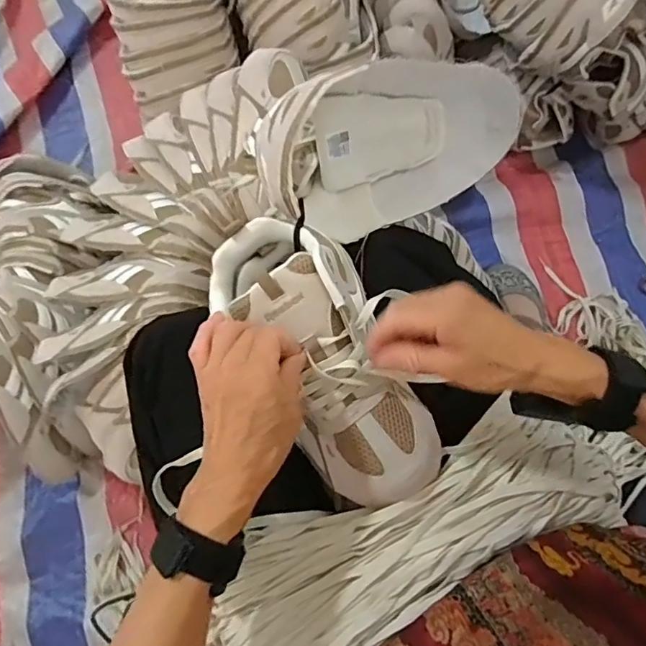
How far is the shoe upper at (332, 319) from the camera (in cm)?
41.5
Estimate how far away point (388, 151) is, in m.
0.44
